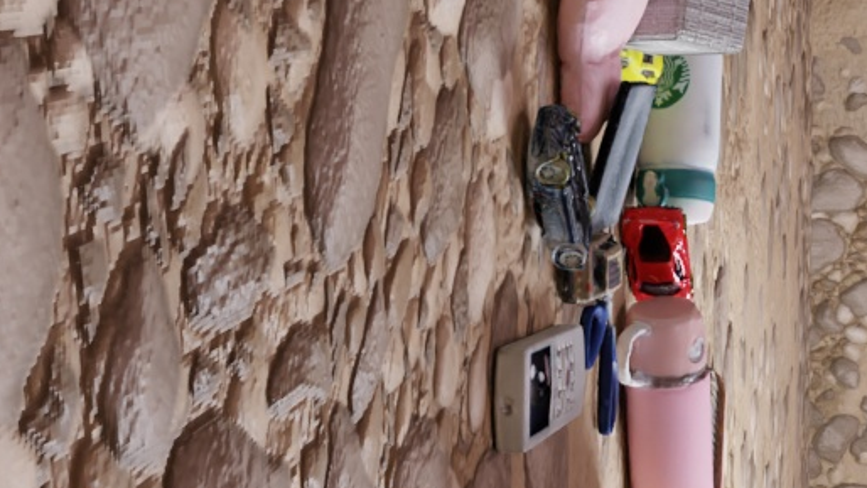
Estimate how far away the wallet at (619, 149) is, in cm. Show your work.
Edge pixels: (638, 83), (596, 234)
Actual size parallel to the image plane ≈ 10.1 cm
Size in pixels = √((638 − 596)² + (234 − 83)²) = 157 px
Focal length ≈ 1550 px
Distance = focal length × actual size ÷ size in pixels = 1550 × 10.1 ÷ 157 = 99.7 cm
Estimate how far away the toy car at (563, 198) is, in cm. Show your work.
Edge pixels: (553, 103), (565, 272)
Actual size parallel to the image plane ≈ 9.6 cm
Size in pixels = √((565 − 553)² + (272 − 103)²) = 169 px
Distance = focal length × actual size ÷ size in pixels = 1550 × 9.6 ÷ 169 = 88.0 cm
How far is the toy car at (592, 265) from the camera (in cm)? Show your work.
Edge pixels: (594, 234), (593, 303)
Actual size parallel to the image plane ≈ 4.4 cm
Size in pixels = √((594 − 593)² + (303 − 234)²) = 69 px
Distance = focal length × actual size ÷ size in pixels = 1550 × 4.4 ÷ 69 = 98.8 cm
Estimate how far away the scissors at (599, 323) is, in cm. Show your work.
Edge pixels: (602, 239), (606, 436)
Actual size parallel to the image plane ≈ 13.6 cm
Size in pixels = √((606 − 602)² + (436 − 239)²) = 197 px
Distance = focal length × actual size ÷ size in pixels = 1550 × 13.6 ÷ 197 = 107.0 cm
